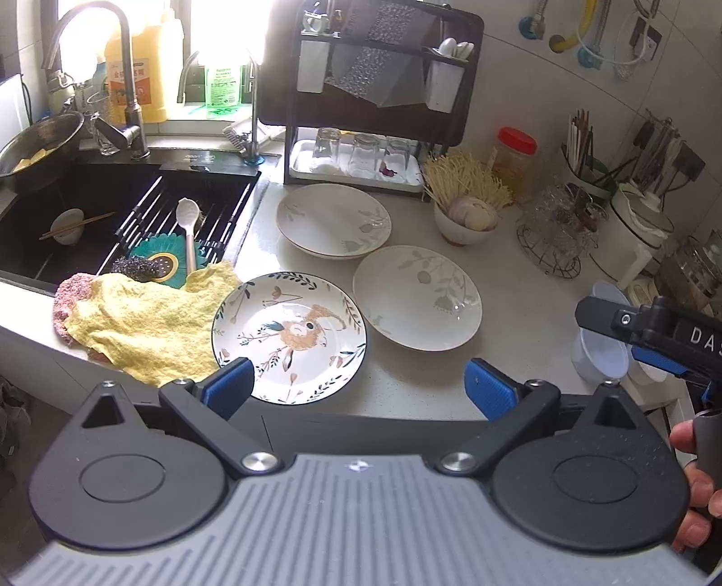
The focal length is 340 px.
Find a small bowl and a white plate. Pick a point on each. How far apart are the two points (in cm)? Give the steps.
Small bowl: at (457, 235), depth ≈ 54.5 cm
White plate: at (409, 291), depth ≈ 49.4 cm
Difference across the image ≈ 12.9 cm
Depth difference = 54.5 − 49.4 = 5.1 cm
Distance = √(difference across the image² + depth difference²) = √(12.9² + 5.1²) = 13.9 cm
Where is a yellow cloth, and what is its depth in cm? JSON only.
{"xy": [151, 328], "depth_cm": 37.0}
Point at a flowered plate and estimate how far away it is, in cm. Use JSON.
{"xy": [302, 332], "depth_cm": 41.6}
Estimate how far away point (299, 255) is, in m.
0.511
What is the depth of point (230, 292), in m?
0.441
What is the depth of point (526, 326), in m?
0.500
